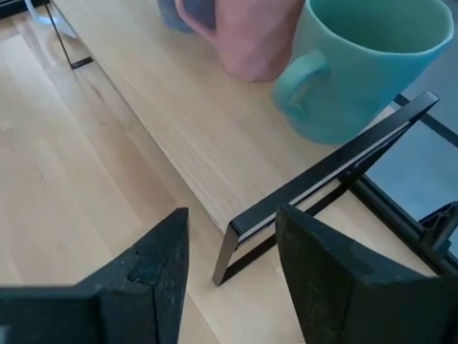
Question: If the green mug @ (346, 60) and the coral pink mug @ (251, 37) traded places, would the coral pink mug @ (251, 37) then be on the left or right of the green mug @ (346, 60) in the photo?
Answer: Right

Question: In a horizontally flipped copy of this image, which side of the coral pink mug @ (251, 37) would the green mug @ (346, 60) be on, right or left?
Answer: Left

